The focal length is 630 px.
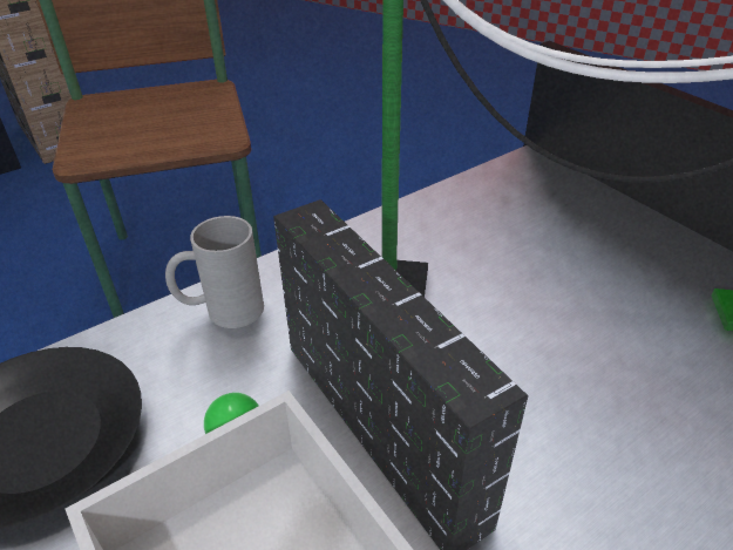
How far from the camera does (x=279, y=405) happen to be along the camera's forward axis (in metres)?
0.565

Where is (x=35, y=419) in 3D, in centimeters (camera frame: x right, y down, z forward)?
(-33.7, 14.7, 64.2)

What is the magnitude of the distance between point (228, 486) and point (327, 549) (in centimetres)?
11.3

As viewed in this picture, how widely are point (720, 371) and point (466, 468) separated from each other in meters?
0.401

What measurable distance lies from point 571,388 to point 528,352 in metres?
0.064

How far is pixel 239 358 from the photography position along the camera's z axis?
2.323 ft

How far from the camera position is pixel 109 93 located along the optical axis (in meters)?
1.687

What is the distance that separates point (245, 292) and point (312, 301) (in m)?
0.156

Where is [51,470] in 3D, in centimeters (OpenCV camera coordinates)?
(-29.9, 18.6, 59.6)

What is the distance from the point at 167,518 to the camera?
557 millimetres

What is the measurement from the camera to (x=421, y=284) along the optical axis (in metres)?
0.777

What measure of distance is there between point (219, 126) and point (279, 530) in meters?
1.181

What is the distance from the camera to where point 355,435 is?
62.4 cm

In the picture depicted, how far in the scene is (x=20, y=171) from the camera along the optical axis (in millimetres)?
2273

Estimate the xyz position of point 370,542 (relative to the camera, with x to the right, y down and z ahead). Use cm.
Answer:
(0.3, 21.9, 51.5)

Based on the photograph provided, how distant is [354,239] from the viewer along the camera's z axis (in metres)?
0.566

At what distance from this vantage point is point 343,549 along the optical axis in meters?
0.536
